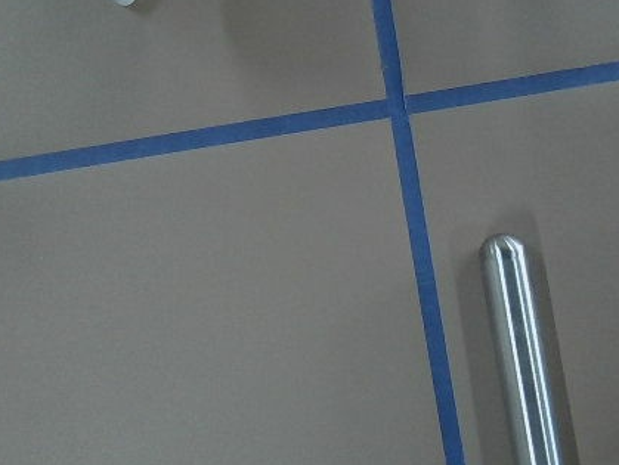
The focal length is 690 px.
range to the spot at x=5, y=256 = 0.36 meters
the spot at x=146, y=427 depth value = 0.36 meters
range the spot at x=350, y=204 to the spot at x=356, y=164 = 0.02 meters
